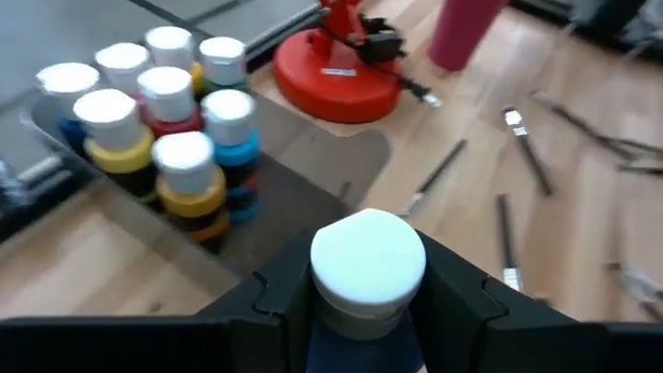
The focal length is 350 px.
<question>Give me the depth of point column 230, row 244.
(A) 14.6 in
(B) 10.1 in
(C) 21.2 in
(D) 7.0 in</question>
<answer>B</answer>
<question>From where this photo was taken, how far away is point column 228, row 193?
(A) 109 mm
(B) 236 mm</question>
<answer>B</answer>
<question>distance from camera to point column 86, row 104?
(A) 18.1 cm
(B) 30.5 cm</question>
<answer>A</answer>
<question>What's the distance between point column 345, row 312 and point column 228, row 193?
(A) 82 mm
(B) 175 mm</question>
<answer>B</answer>
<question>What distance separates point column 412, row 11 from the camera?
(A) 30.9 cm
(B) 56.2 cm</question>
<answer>B</answer>
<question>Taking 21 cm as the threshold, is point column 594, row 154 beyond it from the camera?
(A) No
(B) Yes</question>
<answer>B</answer>
